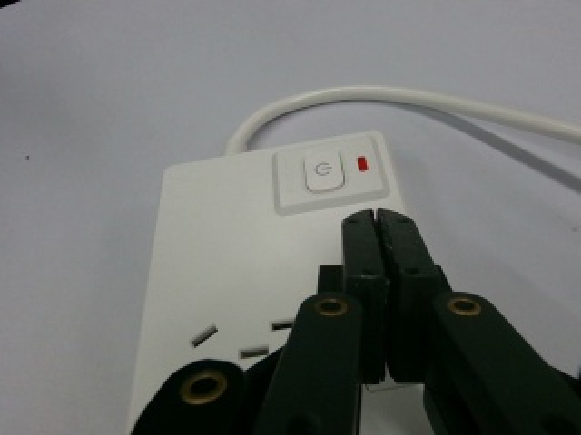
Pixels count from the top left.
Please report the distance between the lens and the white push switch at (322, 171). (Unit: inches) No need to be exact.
The white push switch at (322, 171) sits about 5 in away.
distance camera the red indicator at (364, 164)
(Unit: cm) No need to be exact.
About 14 cm.
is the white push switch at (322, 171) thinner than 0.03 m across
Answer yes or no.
Yes
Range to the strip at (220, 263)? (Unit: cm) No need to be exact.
12 cm from the camera.
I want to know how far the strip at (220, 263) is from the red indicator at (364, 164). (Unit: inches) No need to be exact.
That's roughly 2 in.
